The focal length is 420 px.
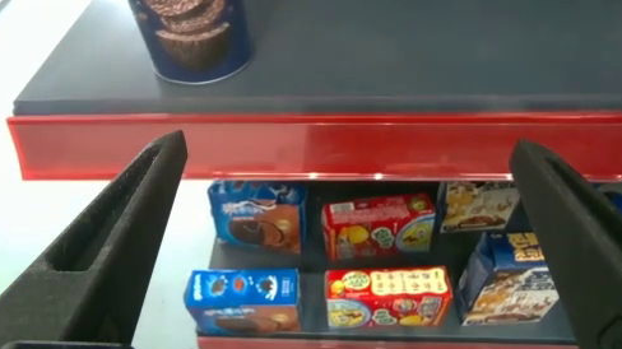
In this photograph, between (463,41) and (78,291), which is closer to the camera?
(78,291)

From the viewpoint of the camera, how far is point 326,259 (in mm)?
570

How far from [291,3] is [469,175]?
0.17 m

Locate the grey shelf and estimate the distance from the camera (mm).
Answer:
(481,54), 260 mm

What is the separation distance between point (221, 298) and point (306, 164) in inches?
11.02

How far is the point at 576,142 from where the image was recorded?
241 millimetres

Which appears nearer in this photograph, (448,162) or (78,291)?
(78,291)

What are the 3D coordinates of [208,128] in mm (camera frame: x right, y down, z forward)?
(-59, -27, 241)

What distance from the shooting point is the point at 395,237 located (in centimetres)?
53.8

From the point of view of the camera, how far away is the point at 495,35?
0.27m

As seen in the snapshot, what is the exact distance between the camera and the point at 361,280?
47.9cm

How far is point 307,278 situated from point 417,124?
0.35 meters

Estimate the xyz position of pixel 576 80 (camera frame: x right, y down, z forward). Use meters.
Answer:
(0.157, -0.055, 0.242)

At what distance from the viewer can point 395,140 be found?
241 millimetres

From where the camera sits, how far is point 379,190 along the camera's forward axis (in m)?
0.55

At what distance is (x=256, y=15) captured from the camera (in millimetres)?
291

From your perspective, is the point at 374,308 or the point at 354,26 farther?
the point at 374,308

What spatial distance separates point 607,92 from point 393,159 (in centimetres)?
12.8
